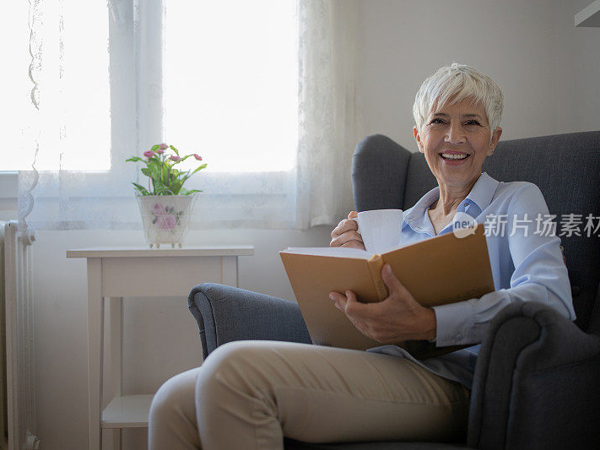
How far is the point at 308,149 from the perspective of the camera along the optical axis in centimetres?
173

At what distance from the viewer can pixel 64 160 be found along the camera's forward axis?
1.71m

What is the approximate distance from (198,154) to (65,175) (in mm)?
425

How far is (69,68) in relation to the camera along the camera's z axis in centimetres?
173

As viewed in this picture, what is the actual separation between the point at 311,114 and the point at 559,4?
0.92 meters

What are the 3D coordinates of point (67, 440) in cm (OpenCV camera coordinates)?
(-79, 73, 185)

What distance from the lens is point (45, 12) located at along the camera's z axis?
1.69 m

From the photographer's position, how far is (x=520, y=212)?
1.01 metres

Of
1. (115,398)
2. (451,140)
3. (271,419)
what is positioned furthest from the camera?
(115,398)

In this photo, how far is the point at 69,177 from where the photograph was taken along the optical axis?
1712mm

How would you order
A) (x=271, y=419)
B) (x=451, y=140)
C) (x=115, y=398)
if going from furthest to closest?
(x=115, y=398) → (x=451, y=140) → (x=271, y=419)

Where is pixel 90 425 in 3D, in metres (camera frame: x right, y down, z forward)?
(-0.57, 0.54, 1.48)

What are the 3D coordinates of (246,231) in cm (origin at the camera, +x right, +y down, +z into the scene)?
(-18, 2, 185)

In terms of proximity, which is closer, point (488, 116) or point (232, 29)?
point (488, 116)

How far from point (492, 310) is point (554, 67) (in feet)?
4.28

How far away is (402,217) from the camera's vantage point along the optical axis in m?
1.28

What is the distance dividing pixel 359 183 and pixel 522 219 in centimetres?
56

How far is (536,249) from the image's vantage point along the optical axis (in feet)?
3.03

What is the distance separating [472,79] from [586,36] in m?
0.89

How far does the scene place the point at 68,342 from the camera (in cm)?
185

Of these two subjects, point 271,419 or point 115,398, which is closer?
point 271,419

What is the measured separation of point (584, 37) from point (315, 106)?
0.89 m

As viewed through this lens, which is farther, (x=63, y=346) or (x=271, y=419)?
(x=63, y=346)
